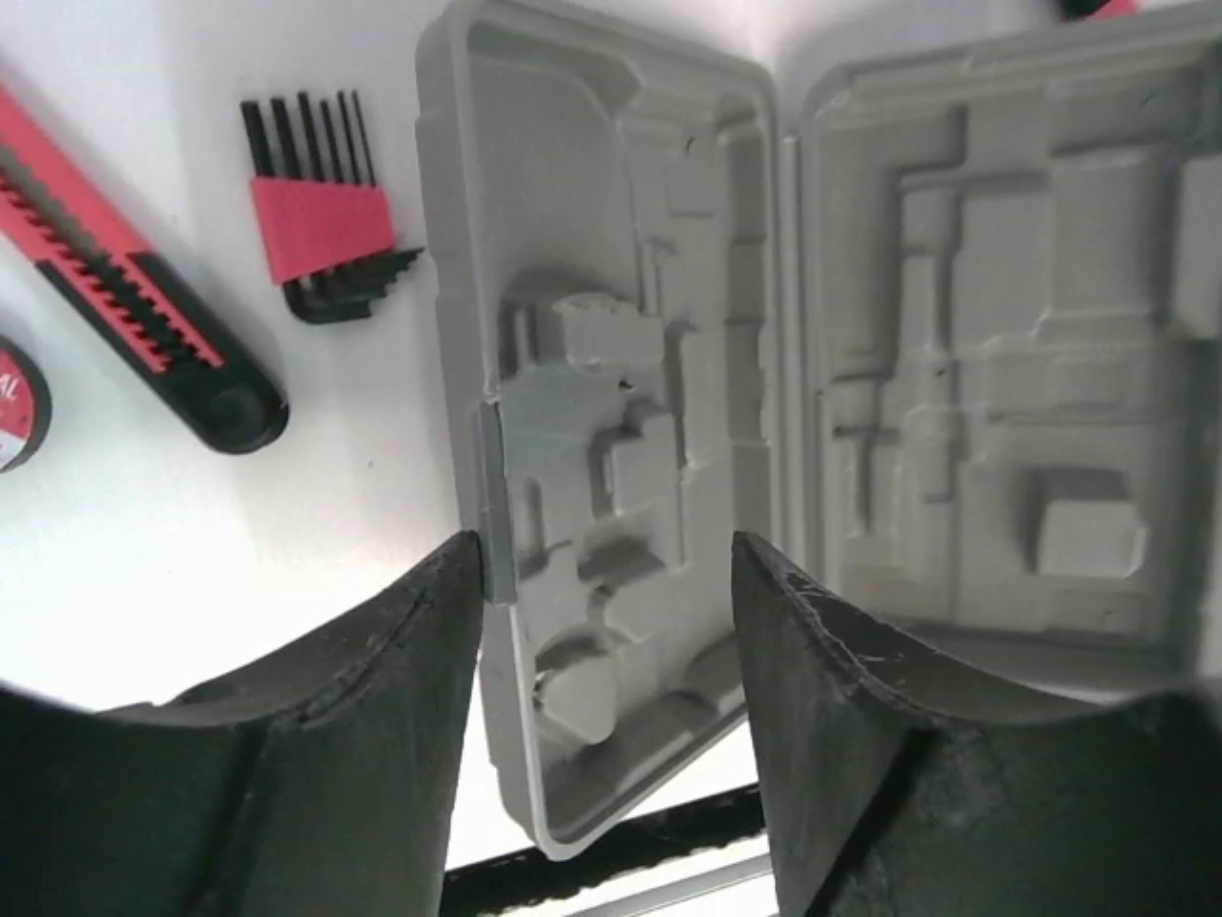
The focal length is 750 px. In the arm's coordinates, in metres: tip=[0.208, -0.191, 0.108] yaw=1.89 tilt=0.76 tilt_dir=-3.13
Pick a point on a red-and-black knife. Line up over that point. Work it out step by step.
Red-and-black knife: pixel (79, 239)
Where the gripper would land: (562, 507)
Offset right in the image ≈ -0.115 m
Offset up in the image ≈ 0.069 m
Image right, in the arm's axes = (cos(yaw), sin(yaw)) = (cos(1.89), sin(1.89)) = (-0.314, 0.949)
Image up, in the arm's axes = (-sin(yaw), cos(yaw)) = (-0.949, -0.314)
Move = offset right × image right + offset up × image up = -0.115 × (-0.314, 0.949) + 0.069 × (-0.949, -0.314) = (-0.029, -0.131) m
Goal = tip + move = (0.208, -0.191) + (-0.029, -0.131) = (0.179, -0.322) m
Distance to move = √((-0.029)² + (-0.131)²) = 0.134 m
Lined up before moving (within 0.02 m)? 0.134 ≥ 0.02, so no
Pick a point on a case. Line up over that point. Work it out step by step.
Case: pixel (902, 342)
Where the gripper would land: (562, 507)
Offset right in the image ≈ 0.117 m
Offset up in the image ≈ 0.039 m
Image right, in the arm's axes = (cos(yaw), sin(yaw)) = (cos(1.89), sin(1.89)) = (-0.314, 0.949)
Image up, in the arm's axes = (-sin(yaw), cos(yaw)) = (-0.949, -0.314)
Move = offset right × image right + offset up × image up = 0.117 × (-0.314, 0.949) + 0.039 × (-0.949, -0.314) = (-0.074, 0.099) m
Goal = tip + move = (0.208, -0.191) + (-0.074, 0.099) = (0.134, -0.092) m
Distance to move = √((-0.074)² + 0.099²) = 0.124 m
Lined up before moving (within 0.02 m)? 0.124 ≥ 0.02, so no
